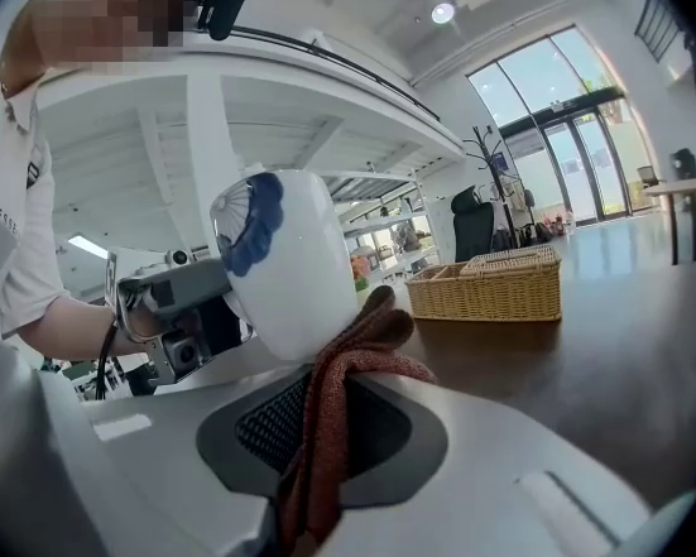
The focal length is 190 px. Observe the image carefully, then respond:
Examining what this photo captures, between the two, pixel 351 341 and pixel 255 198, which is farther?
pixel 351 341

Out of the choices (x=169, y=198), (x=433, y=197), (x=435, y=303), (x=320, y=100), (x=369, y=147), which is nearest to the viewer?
(x=435, y=303)

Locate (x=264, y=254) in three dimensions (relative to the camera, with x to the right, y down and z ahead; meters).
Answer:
(-0.039, -0.011, 0.084)

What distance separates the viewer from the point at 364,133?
2564mm

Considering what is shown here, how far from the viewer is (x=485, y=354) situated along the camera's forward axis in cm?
24.3

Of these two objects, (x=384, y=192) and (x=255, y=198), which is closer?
(x=255, y=198)

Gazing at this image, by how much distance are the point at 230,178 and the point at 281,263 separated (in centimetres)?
101.1

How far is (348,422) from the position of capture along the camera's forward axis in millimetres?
90

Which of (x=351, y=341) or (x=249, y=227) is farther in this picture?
(x=351, y=341)

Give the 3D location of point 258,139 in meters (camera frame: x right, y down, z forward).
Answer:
(-1.093, -1.743, 1.893)

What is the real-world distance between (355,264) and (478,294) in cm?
31.6

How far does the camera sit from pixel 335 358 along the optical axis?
0.10 meters

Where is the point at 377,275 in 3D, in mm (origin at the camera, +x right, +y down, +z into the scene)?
(236, -20, 1541)

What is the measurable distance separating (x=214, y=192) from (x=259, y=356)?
0.78m

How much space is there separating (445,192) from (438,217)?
686 mm

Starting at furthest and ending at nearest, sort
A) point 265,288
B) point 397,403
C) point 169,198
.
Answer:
point 169,198
point 265,288
point 397,403

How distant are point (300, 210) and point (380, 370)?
0.309 ft

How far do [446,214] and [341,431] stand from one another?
5.24 m

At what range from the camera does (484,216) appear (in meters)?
1.09

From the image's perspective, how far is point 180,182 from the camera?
6.150ft

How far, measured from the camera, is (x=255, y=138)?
1.85m

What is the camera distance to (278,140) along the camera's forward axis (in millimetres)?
2076

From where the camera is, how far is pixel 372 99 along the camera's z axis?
1717mm
